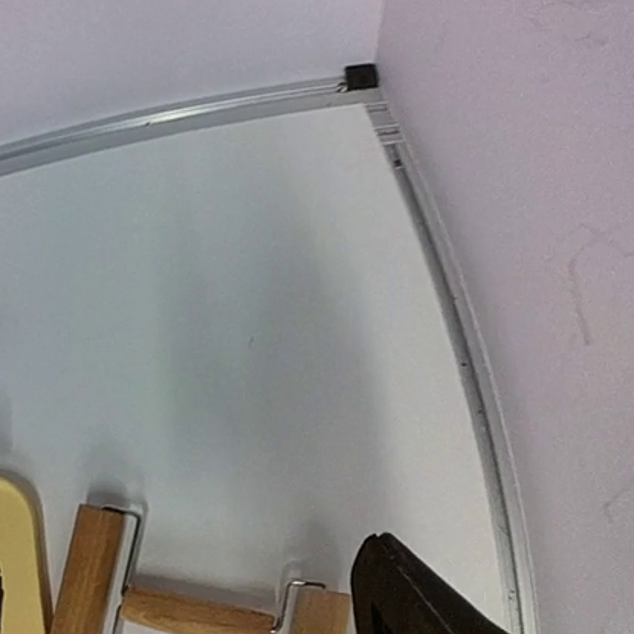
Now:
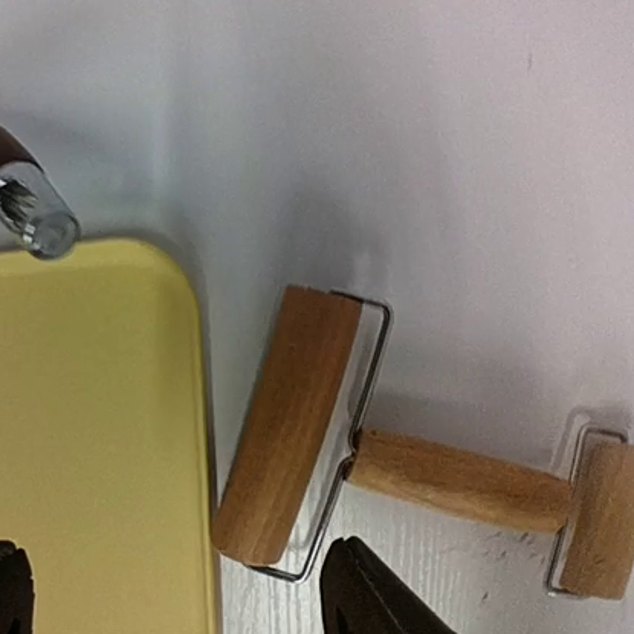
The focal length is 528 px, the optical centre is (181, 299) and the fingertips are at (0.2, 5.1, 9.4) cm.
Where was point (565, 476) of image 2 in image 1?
[276, 613]
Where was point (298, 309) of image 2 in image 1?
[86, 518]
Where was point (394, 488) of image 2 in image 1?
[145, 620]
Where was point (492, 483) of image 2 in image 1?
[208, 617]
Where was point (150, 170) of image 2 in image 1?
[10, 432]
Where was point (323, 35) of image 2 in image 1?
[121, 340]
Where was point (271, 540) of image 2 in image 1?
out of view
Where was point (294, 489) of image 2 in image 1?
[91, 622]
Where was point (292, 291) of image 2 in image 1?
[82, 507]
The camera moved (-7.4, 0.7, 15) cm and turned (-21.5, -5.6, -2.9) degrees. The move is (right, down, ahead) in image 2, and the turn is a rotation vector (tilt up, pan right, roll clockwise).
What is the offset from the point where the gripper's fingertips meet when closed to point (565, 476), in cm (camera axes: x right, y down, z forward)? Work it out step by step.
In image 1: (276, 613)
Lens distortion: too large to triangulate
Estimated depth: about 17.3 cm
Right of the camera: about 16.2 cm
Down from the camera: about 7.5 cm
From the fingertips = (right, down, depth) - fingertips = (16.2, 7.5, 17.3) - (0.2, 5.1, 9.4) = (16.0, 2.4, 7.9) cm
Between the fingers? no
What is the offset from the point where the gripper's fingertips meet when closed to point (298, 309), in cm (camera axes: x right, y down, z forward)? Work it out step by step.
In image 1: (86, 518)
Lens distortion: too large to triangulate
Estimated depth: about 18.4 cm
Right of the camera = (x - centre x) * depth / focal length = (298 - 181) * 18.4 / 528 = 4.1 cm
Down from the camera = (y - centre y) * depth / focal length = (309 - 299) * 18.4 / 528 = 0.3 cm
From the fingertips = (right, down, depth) - fingertips = (4.1, 0.3, 18.4) - (0.2, 5.1, 9.4) = (3.9, -4.8, 9.0) cm
Between the fingers? no
